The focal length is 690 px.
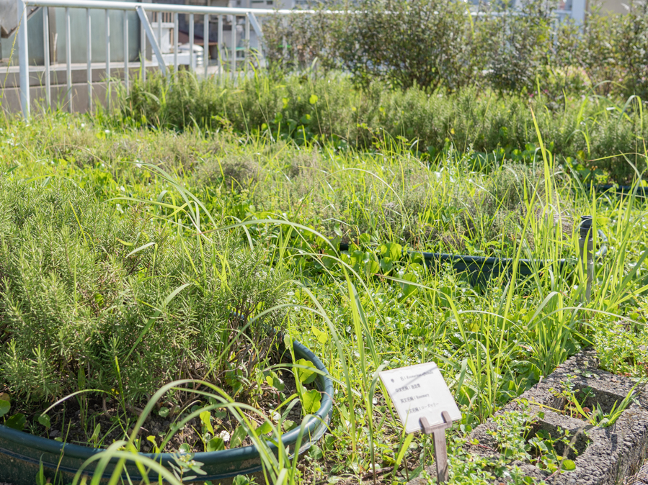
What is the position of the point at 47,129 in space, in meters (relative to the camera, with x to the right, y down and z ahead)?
(-1.49, -0.61, 3.61)

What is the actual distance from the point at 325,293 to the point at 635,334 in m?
0.88

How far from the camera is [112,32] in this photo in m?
6.09

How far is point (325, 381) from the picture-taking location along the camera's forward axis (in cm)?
166

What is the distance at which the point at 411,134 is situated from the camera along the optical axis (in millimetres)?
4194

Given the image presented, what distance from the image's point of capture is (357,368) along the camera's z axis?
1823mm

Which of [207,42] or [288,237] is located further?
[207,42]

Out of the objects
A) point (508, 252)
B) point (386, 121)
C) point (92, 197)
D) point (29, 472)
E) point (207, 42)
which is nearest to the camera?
point (29, 472)

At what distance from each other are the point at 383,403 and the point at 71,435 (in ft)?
2.45

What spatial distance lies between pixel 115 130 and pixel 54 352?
3184mm

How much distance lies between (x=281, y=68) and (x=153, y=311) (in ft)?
15.4

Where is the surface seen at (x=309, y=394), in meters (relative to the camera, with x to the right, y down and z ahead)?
(-0.04, 0.34, 1.57)

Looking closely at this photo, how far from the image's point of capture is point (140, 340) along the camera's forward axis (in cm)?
143

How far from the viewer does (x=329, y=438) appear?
161 cm

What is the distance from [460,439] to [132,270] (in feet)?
2.97

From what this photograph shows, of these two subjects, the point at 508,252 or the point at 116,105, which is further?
the point at 116,105

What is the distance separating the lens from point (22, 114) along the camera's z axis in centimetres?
410

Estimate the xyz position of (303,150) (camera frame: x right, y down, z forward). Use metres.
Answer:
(-0.11, -0.48, 3.60)

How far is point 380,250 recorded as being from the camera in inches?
99.5

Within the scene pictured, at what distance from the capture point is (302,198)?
107 inches

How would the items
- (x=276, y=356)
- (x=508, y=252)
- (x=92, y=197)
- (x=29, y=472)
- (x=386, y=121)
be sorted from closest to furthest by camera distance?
1. (x=29, y=472)
2. (x=276, y=356)
3. (x=92, y=197)
4. (x=508, y=252)
5. (x=386, y=121)

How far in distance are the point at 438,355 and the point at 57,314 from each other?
1.03 metres

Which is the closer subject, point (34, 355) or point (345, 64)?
point (34, 355)
